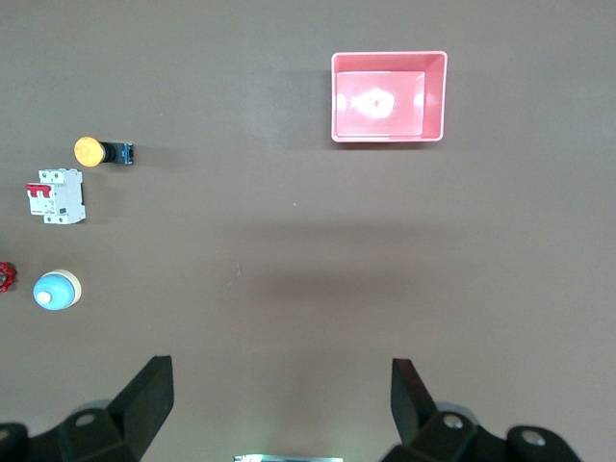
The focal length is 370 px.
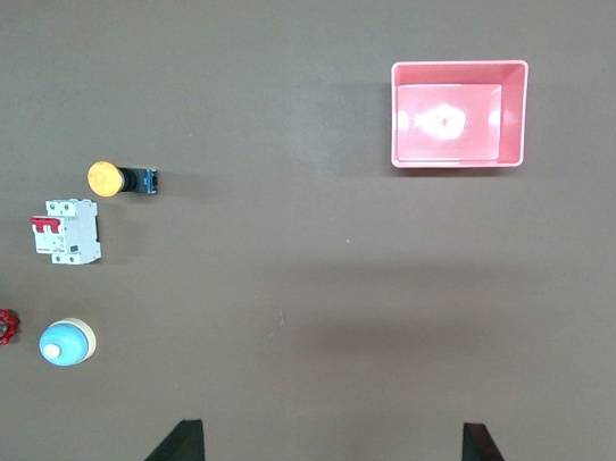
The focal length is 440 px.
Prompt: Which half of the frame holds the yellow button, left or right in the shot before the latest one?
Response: left

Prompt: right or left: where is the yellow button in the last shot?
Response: left

